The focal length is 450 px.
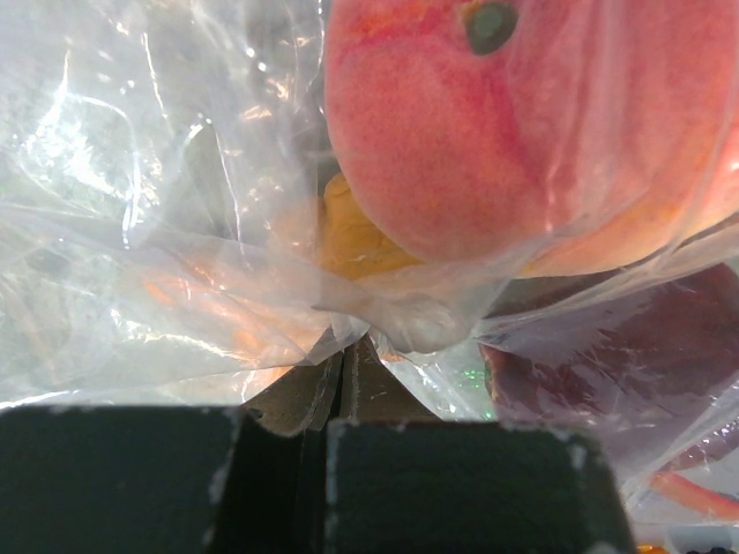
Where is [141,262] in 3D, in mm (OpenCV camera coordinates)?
(-86, -7, 170)

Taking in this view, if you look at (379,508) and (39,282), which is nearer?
(379,508)

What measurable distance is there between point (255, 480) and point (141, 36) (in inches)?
4.61

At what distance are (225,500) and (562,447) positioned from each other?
0.025 meters

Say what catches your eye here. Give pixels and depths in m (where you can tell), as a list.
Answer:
- fake food (508, 128)
- zip-top bag (174, 231): 0.159 m

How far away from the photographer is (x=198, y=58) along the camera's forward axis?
11.7 cm

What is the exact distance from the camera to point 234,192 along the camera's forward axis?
0.148 metres

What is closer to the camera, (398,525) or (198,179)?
(398,525)

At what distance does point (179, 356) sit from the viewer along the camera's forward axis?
8.52 inches

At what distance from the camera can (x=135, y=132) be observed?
0.132m

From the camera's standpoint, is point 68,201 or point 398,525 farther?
point 68,201

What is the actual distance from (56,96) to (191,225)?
5.3 centimetres

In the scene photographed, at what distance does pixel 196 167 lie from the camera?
14.1cm

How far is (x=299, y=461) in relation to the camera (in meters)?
0.046

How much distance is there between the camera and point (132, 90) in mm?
123

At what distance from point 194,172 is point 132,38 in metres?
0.040

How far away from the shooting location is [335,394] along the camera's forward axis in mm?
88

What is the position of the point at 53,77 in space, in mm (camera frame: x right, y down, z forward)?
(-84, -54, 120)
